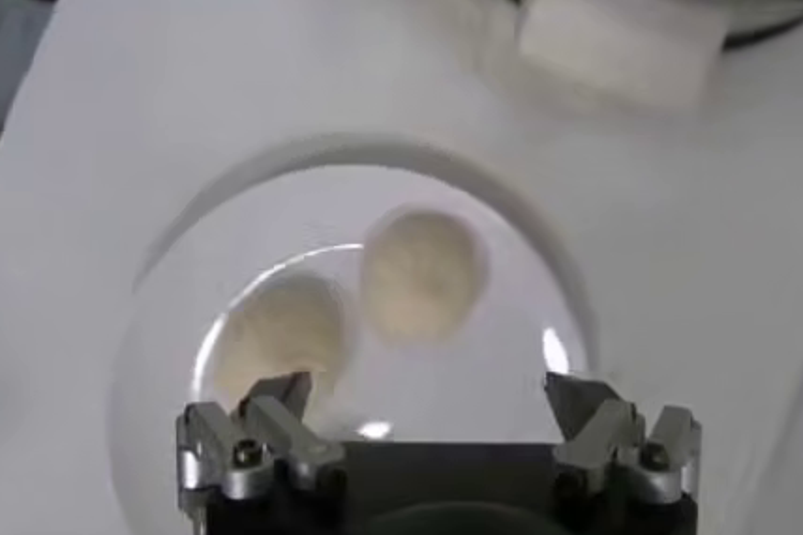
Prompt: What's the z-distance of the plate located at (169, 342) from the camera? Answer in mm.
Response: 370 mm

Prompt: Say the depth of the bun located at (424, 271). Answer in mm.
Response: 387 mm

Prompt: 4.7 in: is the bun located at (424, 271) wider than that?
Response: no

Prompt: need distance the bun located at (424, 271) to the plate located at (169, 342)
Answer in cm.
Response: 16.1 cm

